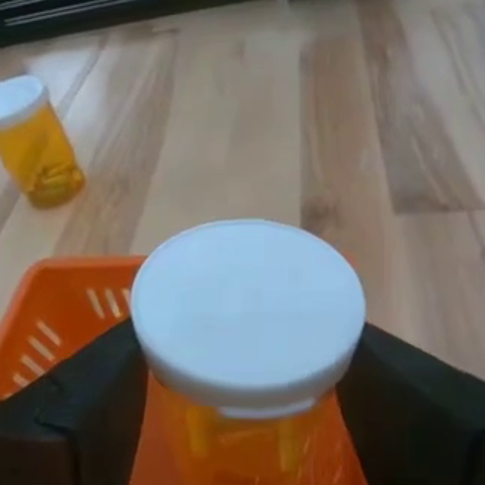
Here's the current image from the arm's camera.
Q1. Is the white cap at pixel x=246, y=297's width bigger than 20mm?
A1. Yes.

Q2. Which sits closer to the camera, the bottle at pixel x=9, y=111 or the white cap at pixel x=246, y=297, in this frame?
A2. The white cap.

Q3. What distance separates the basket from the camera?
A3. 179mm.

